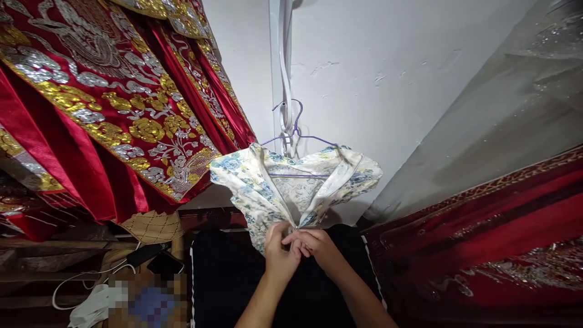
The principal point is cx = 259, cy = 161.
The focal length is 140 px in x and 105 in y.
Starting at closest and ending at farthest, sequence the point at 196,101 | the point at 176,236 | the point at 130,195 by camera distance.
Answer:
the point at 130,195
the point at 196,101
the point at 176,236

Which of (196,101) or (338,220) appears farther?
(338,220)

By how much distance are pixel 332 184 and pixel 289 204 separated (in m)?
0.16

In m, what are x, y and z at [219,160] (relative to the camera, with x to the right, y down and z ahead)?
(-0.097, -0.002, 0.347)

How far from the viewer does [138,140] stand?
8.36 inches

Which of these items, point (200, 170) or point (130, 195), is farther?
point (200, 170)

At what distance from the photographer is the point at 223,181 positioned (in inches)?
14.17

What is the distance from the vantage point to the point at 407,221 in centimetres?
49.0

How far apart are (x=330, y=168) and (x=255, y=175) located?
0.19 m

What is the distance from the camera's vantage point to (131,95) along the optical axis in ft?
0.65

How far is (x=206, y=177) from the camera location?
0.38m

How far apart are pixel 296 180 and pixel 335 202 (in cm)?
12.0

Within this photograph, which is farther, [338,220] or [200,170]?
[338,220]

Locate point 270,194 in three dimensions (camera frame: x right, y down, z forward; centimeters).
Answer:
(2.5, 9.8, 32.0)

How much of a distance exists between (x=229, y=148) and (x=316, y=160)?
0.25 meters

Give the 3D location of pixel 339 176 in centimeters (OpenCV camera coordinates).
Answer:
(17.4, 4.3, 30.8)

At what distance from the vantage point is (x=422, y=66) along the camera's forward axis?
1.021 feet

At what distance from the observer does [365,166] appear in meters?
0.32

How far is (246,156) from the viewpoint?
1.087 feet

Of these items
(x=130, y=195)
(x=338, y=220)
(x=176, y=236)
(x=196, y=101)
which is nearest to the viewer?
(x=130, y=195)

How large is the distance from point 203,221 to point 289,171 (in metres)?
1.19

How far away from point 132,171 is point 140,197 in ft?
0.20

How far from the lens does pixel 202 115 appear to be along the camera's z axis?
34.7 centimetres
